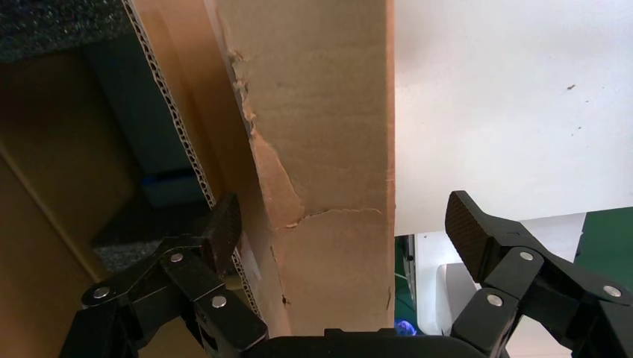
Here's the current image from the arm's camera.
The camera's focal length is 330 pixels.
From the camera's viewpoint, the closer of pixel (x=2, y=185) and pixel (x=80, y=277) is pixel (x=2, y=185).
Taking pixel (x=17, y=53) as the reference, pixel (x=64, y=286) is farther away by 79 mm.
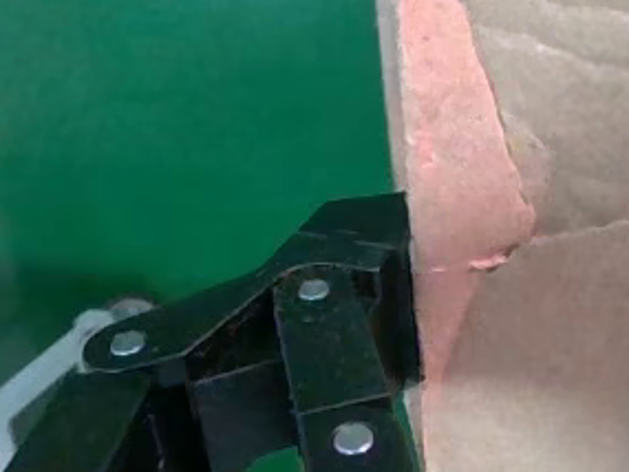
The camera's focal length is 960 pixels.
From the camera's viewpoint, the closer of pixel (x=34, y=342) and pixel (x=177, y=142) is pixel (x=177, y=142).
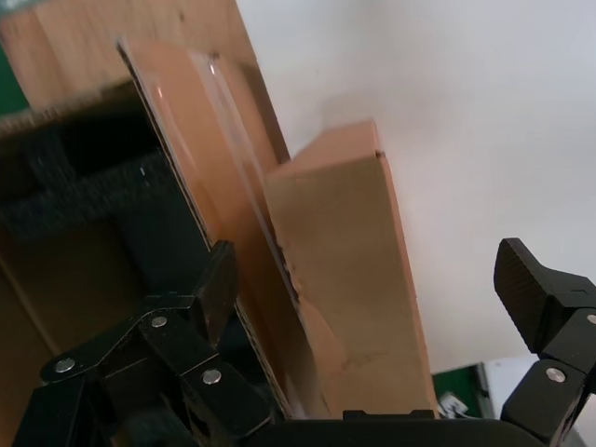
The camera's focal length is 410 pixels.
From the camera's viewpoint, the closer of pixel (x=129, y=269) and pixel (x=430, y=313) is pixel (x=430, y=313).
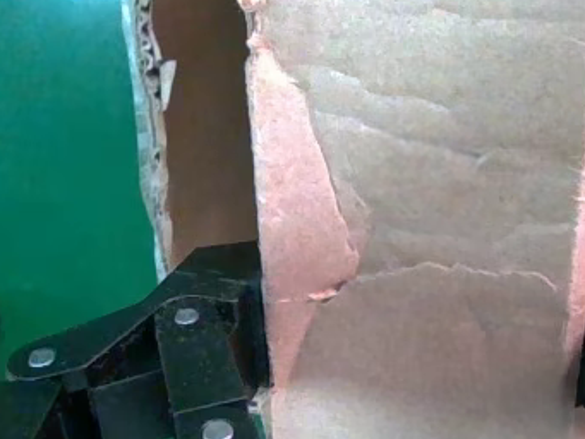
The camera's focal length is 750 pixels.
From the camera's viewpoint, the closer of pixel (x=26, y=78) and pixel (x=187, y=108) is pixel (x=187, y=108).
